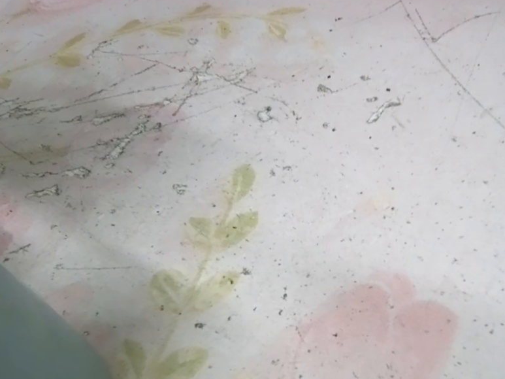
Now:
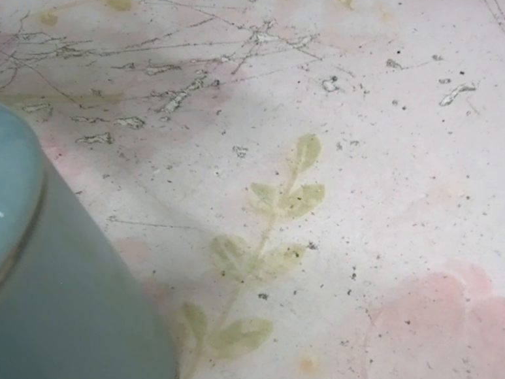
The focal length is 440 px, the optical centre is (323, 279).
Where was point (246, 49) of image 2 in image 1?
[186, 91]
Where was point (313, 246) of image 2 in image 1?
[247, 272]
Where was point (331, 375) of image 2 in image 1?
out of view
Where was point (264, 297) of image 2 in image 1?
[200, 326]
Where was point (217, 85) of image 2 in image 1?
[158, 128]
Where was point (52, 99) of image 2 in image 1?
[4, 159]
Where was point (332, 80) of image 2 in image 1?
[267, 110]
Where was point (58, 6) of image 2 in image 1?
[12, 69]
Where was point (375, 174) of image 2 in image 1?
[306, 196]
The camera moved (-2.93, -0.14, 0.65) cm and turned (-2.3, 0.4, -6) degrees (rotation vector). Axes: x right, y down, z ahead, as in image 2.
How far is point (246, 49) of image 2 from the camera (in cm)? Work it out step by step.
Same point in image 1: (186, 91)
Lens distortion: small, but non-square pixels can throw off triangulation
Depth by eye: about 26.6 cm
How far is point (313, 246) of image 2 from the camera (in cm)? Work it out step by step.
Same point in image 1: (247, 272)
Lens distortion: small
With the camera's turn undone = (247, 272) rotated by (2.3, -0.4, 6) degrees = (246, 246)
Disparity in x = 246 - 313 = -67 px
Pixels from centre = 246 - 323 = -77 px
Depth = (focal length * move right - pixels from centre * move ahead) / disparity = (440 * (-2.93) - (-77) * 0.65) / (-67) = (-1289.2 - (-50.05)) / (-67) = -1239.15 / (-67) = 18.5 cm
